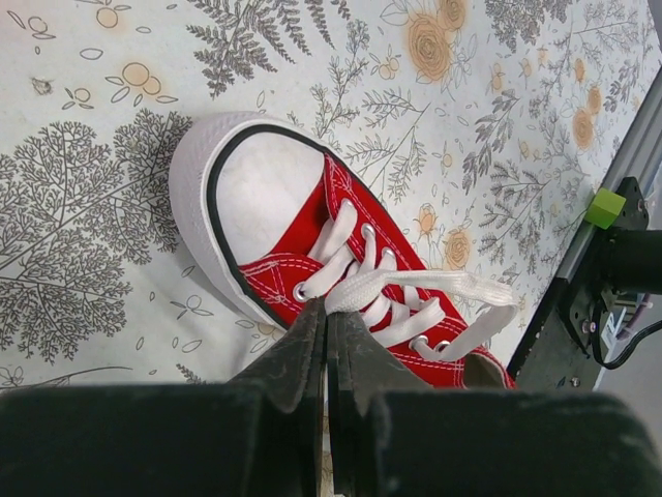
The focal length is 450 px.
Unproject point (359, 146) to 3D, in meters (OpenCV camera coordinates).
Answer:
(0.017, -0.061, 0.269)

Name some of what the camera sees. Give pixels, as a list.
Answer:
- lace (416,281)

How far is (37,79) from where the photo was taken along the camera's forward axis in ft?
0.58

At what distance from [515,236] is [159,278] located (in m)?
0.28

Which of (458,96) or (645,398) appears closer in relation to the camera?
(458,96)

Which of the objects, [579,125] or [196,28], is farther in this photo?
[579,125]

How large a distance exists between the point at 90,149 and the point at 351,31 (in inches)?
6.38

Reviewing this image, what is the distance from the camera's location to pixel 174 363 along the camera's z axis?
0.21 metres

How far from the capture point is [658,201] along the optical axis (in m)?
0.53

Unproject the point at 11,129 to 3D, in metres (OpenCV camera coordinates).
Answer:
(-0.122, -0.045, 0.171)

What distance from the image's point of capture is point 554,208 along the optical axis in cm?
40.2

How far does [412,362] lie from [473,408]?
0.19 metres

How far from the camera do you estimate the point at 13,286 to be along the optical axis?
172mm

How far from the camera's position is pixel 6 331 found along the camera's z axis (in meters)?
0.17

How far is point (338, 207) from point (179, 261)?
78 mm

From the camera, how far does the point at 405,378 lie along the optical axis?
3.17 inches

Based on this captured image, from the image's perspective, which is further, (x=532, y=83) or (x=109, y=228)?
(x=532, y=83)

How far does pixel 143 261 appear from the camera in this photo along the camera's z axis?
7.83 inches
